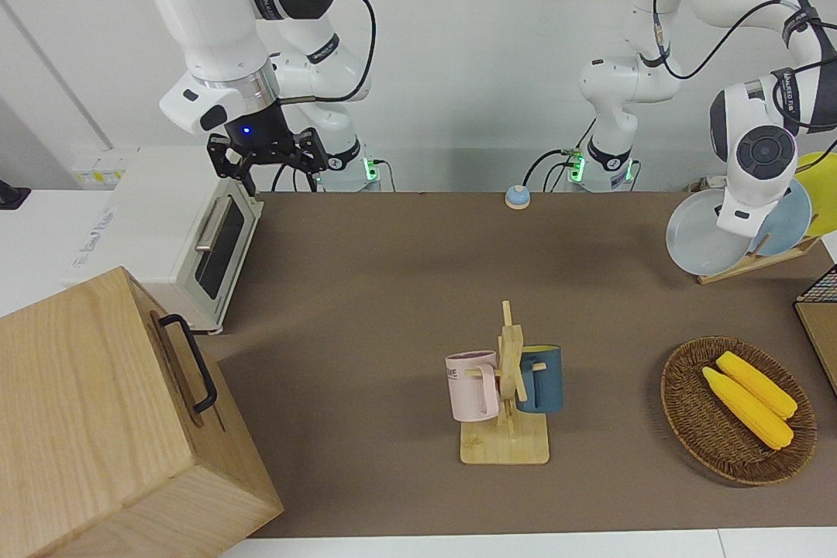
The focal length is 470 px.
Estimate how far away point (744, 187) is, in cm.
69.2
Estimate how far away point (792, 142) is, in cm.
63.1
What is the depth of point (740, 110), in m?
0.682
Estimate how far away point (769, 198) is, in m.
0.735
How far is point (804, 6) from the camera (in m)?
0.688
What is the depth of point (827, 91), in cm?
64.3
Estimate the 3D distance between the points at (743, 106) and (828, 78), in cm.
10.4
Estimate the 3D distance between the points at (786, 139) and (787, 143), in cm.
0.5
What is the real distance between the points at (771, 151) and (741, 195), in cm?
12.0
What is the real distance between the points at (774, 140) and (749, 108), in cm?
7.0
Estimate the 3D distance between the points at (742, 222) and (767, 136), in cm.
17.8
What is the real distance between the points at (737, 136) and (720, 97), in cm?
8.5
